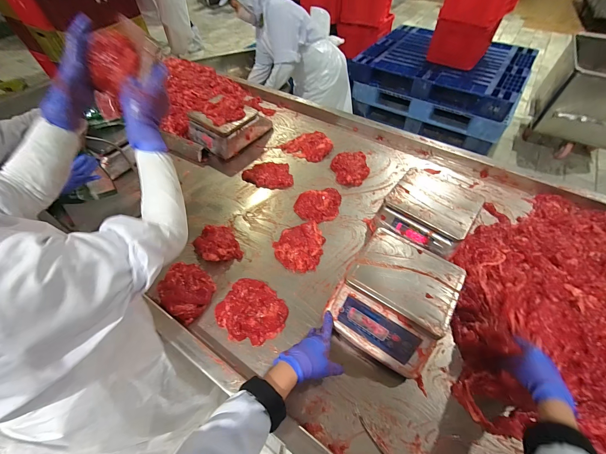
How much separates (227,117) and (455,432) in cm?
109.1

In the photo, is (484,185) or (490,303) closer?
(490,303)

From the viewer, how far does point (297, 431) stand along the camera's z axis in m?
0.475

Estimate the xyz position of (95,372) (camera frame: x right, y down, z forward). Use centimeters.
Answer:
(-34.9, 24.4, 44.2)

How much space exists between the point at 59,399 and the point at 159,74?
56.9 centimetres

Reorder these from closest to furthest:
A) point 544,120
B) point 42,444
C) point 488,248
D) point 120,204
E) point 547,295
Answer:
point 42,444
point 547,295
point 488,248
point 120,204
point 544,120

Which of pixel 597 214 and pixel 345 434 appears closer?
pixel 345 434

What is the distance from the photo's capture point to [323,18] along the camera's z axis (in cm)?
145.5

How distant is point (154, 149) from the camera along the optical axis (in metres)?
0.497

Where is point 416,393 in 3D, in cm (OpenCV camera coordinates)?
(23.6, 34.8, 54.9)

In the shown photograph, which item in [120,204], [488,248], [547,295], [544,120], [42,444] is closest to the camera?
[42,444]

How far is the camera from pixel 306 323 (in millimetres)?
634

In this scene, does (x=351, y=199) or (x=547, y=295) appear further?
(x=351, y=199)

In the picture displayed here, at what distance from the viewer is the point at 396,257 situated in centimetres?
58.0

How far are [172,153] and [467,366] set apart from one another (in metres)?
1.149

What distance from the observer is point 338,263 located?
735 mm

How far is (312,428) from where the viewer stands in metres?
0.506

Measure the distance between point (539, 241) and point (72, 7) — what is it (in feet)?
8.602

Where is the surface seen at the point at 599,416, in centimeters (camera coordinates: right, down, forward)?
(57.4, 36.7, 50.9)

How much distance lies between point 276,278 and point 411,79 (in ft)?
6.283

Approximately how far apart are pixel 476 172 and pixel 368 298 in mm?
717

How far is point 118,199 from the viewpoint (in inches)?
33.93

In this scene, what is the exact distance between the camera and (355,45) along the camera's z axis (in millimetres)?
2273
